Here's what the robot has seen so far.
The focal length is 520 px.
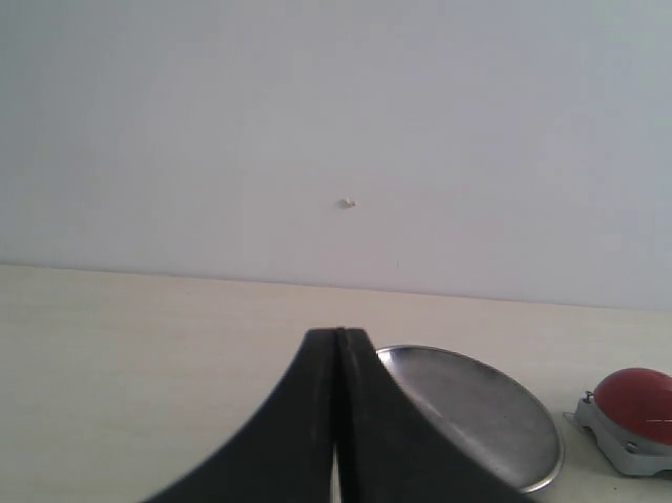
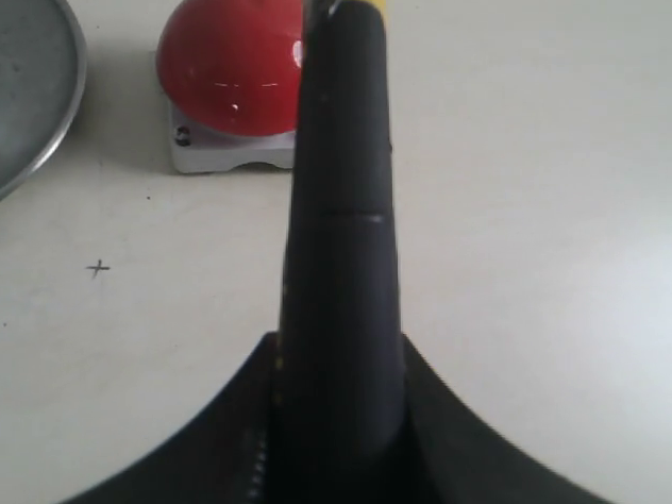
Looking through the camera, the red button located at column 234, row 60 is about 232 mm away.
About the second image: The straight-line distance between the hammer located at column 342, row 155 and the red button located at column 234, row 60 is 163 mm.
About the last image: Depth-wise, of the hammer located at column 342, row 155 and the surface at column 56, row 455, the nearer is the hammer located at column 342, row 155.
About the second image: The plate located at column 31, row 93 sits 268 mm from the camera.
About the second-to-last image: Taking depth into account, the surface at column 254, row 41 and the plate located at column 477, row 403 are 460 mm apart.
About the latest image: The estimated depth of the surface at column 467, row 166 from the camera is 318 mm.
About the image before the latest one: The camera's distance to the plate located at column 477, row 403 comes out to 518 mm.
